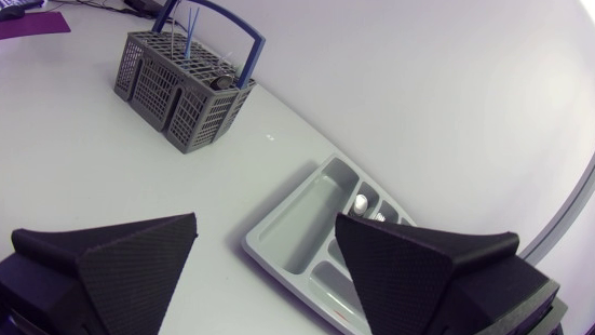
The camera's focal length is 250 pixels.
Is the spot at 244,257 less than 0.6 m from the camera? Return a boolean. True
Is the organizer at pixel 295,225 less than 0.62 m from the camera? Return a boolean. True
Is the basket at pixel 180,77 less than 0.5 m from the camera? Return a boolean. True
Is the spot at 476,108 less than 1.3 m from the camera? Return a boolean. True
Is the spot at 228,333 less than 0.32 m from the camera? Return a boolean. True
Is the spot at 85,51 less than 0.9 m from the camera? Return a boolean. True
